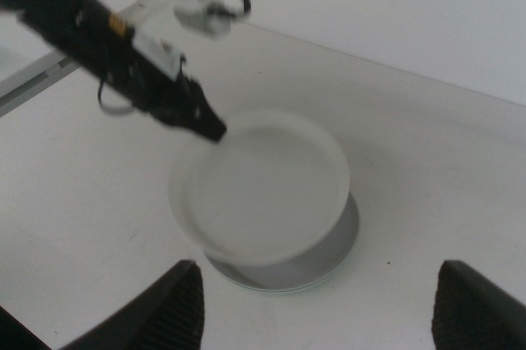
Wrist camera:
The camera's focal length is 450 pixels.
Euclidean distance to the grey-blue bowl @ (x=341, y=239) from fingertips: 0.403 meters
the white bowl @ (x=266, y=190) left-right relation to gripper: Left
the white bowl @ (x=266, y=190) ahead of fingertips along the gripper's pointing direction: 0.353 meters
